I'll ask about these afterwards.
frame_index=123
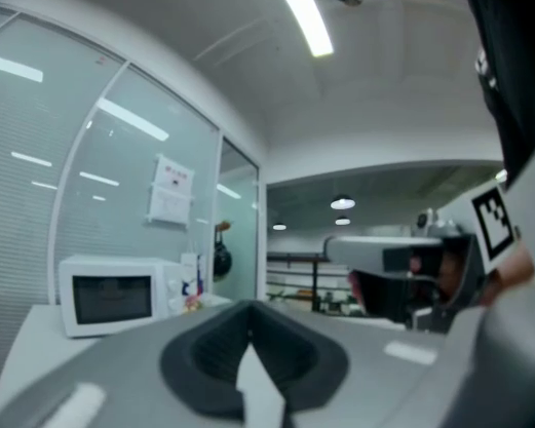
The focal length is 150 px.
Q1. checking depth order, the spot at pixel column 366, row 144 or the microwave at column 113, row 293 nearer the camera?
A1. microwave at column 113, row 293

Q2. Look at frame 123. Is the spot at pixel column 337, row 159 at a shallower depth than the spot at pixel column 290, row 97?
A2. yes

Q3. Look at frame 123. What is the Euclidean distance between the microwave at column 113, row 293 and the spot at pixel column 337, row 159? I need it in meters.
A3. 2.42

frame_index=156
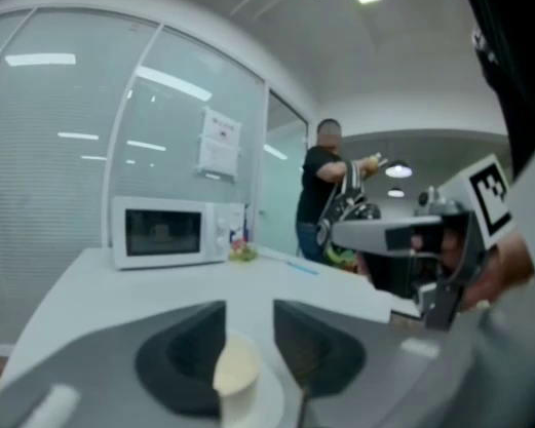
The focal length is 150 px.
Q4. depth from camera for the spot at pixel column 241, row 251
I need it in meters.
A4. 0.69

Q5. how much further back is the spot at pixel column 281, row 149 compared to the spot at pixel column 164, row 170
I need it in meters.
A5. 1.08

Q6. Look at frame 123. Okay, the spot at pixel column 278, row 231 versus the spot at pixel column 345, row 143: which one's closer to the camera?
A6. spot at pixel column 345, row 143

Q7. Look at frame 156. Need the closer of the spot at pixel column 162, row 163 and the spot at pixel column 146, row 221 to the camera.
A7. spot at pixel column 146, row 221

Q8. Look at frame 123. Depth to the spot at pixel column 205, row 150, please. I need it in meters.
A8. 1.35

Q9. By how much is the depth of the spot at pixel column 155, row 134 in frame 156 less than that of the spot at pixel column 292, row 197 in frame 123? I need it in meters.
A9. 5.41

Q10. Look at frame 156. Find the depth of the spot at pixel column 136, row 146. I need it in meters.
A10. 0.65

